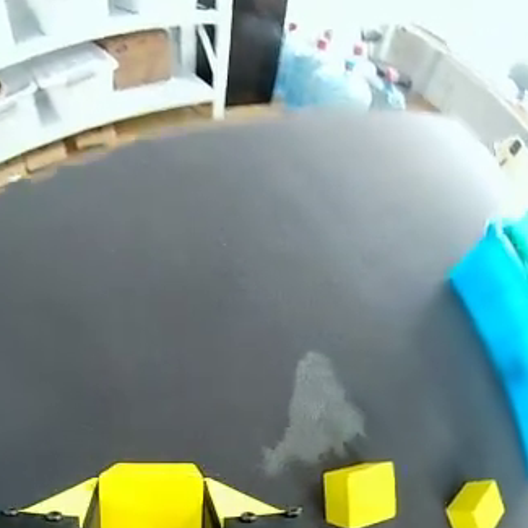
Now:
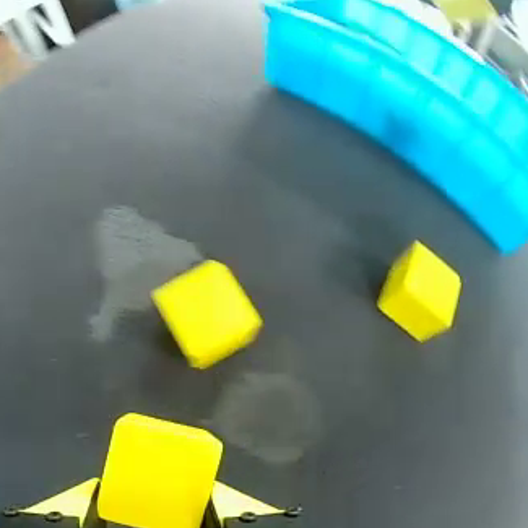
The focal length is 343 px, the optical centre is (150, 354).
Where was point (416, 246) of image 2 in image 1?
[492, 483]
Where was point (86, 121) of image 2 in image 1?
[303, 231]
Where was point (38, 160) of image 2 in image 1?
[251, 248]
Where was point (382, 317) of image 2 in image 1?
[445, 519]
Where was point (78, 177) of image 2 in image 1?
[289, 297]
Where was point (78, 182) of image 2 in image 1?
[288, 302]
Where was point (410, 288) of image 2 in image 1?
[476, 512]
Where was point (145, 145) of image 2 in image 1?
[350, 295]
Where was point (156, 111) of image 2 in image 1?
[364, 259]
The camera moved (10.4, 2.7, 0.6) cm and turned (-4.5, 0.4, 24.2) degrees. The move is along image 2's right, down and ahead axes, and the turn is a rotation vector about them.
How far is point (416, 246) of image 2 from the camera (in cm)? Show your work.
Same point in image 1: (492, 483)
Lens distortion: too large to triangulate
Estimated depth ≈ 12.0 cm
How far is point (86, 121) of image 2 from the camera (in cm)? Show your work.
Same point in image 1: (303, 231)
Lens distortion: too large to triangulate
Estimated depth ≈ 20.0 cm
